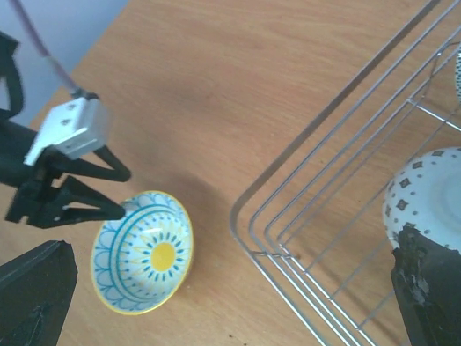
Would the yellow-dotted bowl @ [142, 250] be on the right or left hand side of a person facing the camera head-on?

right

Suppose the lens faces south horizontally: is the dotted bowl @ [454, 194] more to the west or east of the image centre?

west

